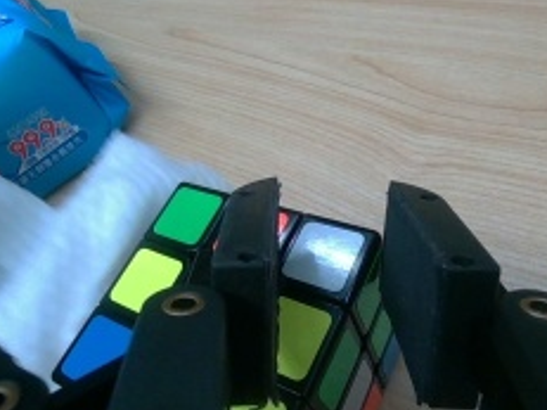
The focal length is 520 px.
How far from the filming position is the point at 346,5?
252 millimetres

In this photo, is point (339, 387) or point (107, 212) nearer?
point (339, 387)

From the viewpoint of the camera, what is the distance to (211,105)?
0.239 m

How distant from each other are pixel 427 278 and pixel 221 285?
3.0 centimetres

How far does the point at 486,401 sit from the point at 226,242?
0.044 metres

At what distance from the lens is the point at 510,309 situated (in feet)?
0.226

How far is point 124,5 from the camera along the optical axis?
1.063 feet

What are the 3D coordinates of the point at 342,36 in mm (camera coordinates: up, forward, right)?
(78, 239, 32)

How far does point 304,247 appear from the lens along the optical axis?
10.0 centimetres

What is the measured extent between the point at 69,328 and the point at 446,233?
0.095 metres

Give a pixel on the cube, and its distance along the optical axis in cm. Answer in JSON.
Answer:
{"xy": [301, 347], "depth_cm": 8.8}

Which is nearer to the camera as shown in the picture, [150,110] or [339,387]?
[339,387]

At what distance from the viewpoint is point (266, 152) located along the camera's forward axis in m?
0.210

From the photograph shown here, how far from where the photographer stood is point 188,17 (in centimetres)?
29.2

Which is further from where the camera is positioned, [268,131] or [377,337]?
[268,131]

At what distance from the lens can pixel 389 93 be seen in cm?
20.8

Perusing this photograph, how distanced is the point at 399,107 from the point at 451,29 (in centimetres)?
4.9

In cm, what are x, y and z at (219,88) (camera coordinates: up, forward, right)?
(5.5, 24.5, -2.6)
